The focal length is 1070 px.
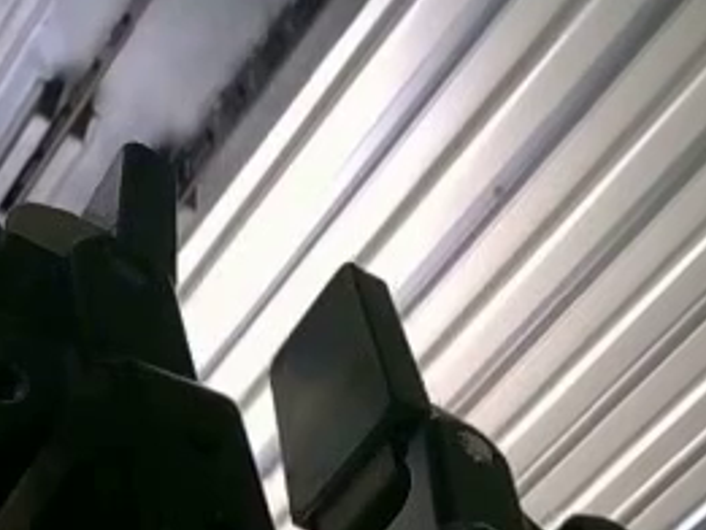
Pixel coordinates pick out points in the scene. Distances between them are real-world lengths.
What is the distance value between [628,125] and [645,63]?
18mm

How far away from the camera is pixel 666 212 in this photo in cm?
33.8

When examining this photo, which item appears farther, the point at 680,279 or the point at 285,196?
the point at 680,279

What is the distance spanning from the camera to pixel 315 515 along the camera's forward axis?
0.431 feet

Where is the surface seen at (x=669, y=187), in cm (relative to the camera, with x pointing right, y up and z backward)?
(9.3, 2.3, -33.4)

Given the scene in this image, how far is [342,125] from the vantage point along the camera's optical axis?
312 mm

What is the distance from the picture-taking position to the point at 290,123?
0.31 m

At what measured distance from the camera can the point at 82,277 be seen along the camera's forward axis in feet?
0.36

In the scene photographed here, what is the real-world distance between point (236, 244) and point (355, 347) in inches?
7.51

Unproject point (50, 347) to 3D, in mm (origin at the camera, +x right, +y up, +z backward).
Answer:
(-29, -8, -99)

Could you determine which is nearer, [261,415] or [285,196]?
[285,196]

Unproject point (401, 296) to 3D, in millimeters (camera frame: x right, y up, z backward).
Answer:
(14, -10, -341)

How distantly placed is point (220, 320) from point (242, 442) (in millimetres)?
248

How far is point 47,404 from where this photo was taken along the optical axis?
102mm

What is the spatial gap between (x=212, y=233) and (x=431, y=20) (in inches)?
3.48

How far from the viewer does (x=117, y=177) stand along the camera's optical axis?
13.6 centimetres

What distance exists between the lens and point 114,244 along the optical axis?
11.9 centimetres

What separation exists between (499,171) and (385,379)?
20.3 centimetres

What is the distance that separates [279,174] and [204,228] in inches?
1.11

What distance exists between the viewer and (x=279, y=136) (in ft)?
1.02
